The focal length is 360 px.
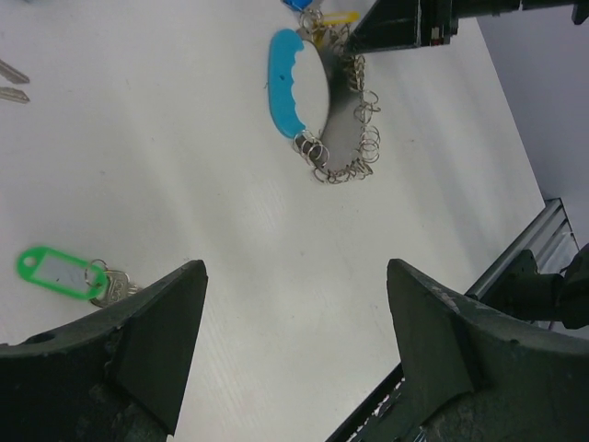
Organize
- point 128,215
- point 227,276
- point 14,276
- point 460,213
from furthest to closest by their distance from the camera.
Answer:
point 460,213, point 227,276, point 128,215, point 14,276

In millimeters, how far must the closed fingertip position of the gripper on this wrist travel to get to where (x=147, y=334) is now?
69

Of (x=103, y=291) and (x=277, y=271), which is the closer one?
(x=103, y=291)

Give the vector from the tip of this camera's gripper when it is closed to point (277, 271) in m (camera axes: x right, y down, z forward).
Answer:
(-0.017, 0.024, 0.155)

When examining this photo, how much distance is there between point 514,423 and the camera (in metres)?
0.064

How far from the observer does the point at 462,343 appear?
8.0cm

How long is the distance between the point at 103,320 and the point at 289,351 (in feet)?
0.757

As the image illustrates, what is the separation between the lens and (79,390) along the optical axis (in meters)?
0.063

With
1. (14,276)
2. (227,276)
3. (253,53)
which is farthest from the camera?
(253,53)

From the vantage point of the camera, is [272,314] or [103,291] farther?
[272,314]

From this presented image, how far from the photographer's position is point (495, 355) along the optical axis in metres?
0.066

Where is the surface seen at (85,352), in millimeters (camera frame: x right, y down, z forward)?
(-39, 24, 65)

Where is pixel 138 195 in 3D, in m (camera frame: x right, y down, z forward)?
(-0.113, -0.017, 0.250)

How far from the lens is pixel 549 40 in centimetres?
61.1

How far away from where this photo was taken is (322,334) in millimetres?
319

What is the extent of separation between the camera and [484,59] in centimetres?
61.6

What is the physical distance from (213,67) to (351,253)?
0.211 meters

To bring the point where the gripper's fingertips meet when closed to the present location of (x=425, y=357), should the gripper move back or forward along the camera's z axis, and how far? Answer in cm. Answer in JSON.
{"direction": "back", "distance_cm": 4.7}

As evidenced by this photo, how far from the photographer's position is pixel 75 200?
22.7 centimetres

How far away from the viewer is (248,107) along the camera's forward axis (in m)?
0.316

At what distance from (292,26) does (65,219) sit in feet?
0.921

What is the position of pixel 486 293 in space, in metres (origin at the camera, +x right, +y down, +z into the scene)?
(0.249, 0.098, 0.478)

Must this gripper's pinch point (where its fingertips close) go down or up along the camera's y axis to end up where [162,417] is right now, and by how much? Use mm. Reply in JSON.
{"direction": "down", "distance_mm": 37}

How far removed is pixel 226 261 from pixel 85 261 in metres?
0.096

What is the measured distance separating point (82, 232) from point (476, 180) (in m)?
0.502

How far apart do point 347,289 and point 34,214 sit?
254 millimetres

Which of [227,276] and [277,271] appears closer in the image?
[227,276]
